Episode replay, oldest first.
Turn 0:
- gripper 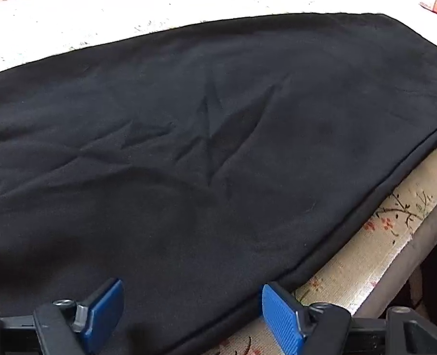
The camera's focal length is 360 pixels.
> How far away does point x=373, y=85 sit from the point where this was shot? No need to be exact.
33 cm
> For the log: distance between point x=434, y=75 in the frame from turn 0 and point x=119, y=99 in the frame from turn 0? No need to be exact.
37 cm
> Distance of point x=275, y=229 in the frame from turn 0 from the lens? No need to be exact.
20 cm
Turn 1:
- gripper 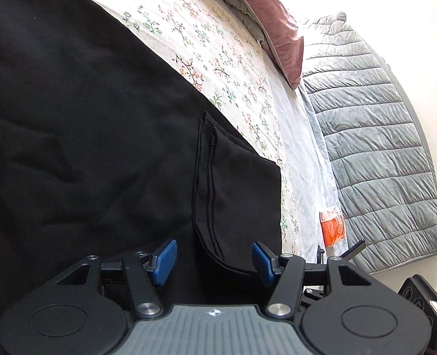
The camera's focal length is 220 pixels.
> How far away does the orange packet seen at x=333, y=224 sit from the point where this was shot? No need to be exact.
66 cm
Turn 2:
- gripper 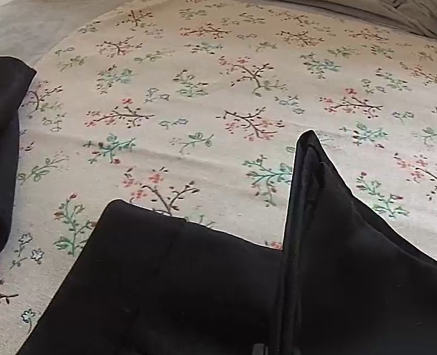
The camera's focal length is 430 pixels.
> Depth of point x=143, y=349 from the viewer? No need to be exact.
18 cm
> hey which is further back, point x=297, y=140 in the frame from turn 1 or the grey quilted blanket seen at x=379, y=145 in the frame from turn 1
the grey quilted blanket seen at x=379, y=145 in the frame from turn 1
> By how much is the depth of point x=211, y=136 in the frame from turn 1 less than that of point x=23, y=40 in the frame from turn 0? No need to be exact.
12 cm
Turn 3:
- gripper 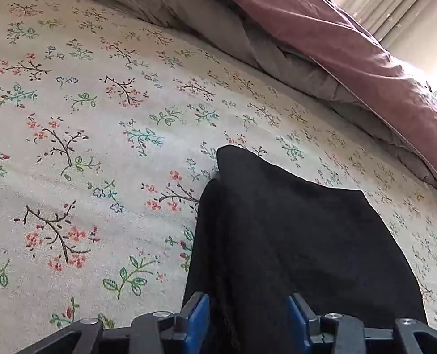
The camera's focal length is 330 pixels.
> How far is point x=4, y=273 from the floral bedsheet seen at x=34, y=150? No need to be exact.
10 cm
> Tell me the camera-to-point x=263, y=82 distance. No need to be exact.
58 cm
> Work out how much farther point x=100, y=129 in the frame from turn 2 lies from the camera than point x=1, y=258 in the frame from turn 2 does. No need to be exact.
10 cm
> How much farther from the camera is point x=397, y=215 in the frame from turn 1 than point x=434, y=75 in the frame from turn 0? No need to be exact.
36 cm
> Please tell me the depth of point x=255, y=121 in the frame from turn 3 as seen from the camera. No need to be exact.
44 cm
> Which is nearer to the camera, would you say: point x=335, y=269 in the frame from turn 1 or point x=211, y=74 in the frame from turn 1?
point x=335, y=269 in the frame from turn 1
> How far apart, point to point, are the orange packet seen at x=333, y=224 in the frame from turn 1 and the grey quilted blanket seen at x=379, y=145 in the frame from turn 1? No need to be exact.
55 cm
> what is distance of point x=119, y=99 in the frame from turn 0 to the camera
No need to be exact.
26 cm
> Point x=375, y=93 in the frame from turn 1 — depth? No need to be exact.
93 cm
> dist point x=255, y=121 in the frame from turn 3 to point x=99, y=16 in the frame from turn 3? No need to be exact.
29 cm
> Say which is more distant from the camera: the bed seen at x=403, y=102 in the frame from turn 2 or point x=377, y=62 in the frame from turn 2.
point x=377, y=62 in the frame from turn 2
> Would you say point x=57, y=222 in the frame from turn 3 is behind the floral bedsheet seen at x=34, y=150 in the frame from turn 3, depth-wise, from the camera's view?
nope
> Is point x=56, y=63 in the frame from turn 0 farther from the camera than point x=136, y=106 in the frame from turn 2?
nope
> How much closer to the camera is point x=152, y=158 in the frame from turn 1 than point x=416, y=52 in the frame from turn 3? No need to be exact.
185 cm
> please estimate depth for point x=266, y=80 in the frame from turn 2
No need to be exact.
42 cm
